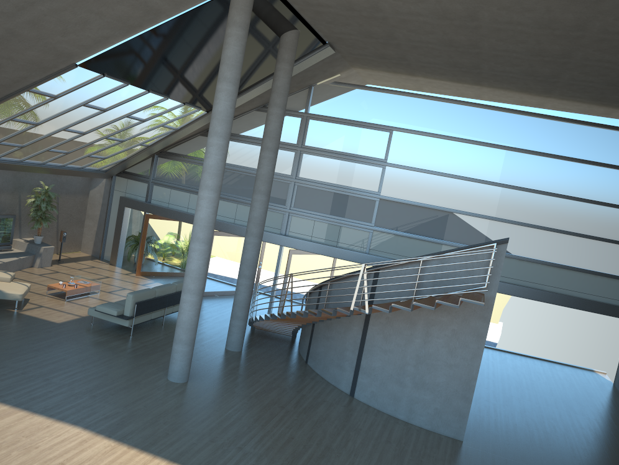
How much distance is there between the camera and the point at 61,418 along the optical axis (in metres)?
7.85

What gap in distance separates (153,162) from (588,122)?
12.6 meters

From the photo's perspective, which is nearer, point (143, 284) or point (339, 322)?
point (339, 322)

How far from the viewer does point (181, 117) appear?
14.7m

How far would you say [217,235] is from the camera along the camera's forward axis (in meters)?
16.2

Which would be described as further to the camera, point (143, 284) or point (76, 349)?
point (143, 284)

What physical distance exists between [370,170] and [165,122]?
5.67 m

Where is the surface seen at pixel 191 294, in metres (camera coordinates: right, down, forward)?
(-2.06, 1.08, 9.65)

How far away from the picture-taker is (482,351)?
31.0 feet

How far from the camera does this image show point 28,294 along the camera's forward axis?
43.5 feet

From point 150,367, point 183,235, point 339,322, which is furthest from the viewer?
point 183,235

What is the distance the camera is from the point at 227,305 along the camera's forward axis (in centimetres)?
1572

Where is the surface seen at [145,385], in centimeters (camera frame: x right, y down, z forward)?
(-282, 262, 947)

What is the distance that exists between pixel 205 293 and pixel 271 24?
8.38m

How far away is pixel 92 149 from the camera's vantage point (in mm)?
15238

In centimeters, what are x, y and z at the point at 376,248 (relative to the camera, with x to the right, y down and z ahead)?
(185, 43, 1514)

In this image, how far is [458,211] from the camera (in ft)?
48.0

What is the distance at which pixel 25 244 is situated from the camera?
1614 cm

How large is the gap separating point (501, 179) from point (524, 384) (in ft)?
17.1

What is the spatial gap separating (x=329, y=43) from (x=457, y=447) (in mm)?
8869

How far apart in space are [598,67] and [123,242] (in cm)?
1426

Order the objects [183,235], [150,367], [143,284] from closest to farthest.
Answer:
1. [150,367]
2. [143,284]
3. [183,235]

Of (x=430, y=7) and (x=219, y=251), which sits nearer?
(x=430, y=7)
